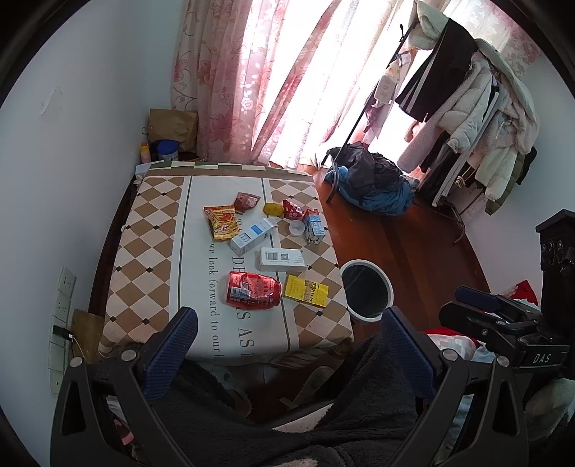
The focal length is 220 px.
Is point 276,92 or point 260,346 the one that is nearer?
point 260,346

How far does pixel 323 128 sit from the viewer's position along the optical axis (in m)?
1.244

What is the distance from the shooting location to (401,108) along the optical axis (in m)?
0.932

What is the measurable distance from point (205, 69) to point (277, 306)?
1.112 metres

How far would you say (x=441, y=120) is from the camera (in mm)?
848

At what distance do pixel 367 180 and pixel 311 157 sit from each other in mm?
466

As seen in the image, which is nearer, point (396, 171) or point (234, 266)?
point (234, 266)

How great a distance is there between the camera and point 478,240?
1.523 m

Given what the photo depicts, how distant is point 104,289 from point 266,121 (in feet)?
3.813

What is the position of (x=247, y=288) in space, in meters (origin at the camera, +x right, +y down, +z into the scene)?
(-0.081, 0.086, 0.416)

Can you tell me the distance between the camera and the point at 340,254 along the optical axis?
1174 millimetres

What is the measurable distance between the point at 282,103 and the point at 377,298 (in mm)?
1046

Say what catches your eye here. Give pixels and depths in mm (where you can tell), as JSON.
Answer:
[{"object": "checkered cloth", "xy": [143, 230], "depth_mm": 472}, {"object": "clothes rack", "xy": [478, 119]}, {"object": "small carton", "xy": [313, 226], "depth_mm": 562}, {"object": "round bin", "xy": [366, 289], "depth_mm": 901}, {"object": "crushed red can", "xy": [253, 290], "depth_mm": 420}, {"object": "red-yellow snack bag", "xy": [221, 222], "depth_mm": 531}]

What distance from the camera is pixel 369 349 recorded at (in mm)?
507

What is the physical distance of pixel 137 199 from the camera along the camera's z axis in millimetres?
513

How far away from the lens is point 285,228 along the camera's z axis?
1.954ft

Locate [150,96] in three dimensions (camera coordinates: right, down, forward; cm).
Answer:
(-80.3, -85.2, 87.2)

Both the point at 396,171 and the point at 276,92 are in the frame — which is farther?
the point at 396,171
